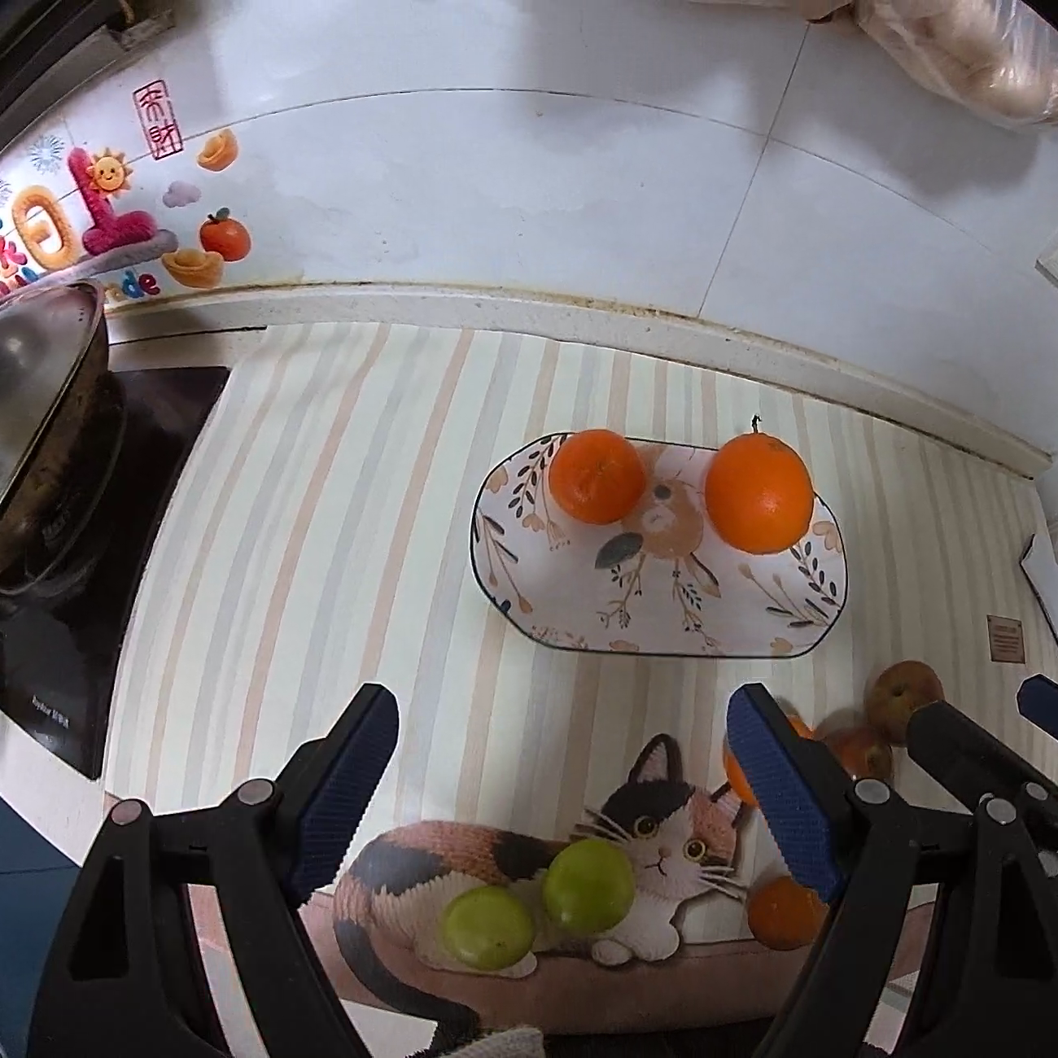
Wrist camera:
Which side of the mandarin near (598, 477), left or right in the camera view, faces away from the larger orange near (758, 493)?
left

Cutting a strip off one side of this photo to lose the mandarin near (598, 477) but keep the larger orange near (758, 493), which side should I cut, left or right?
left

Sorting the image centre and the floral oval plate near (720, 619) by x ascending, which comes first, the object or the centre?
the centre

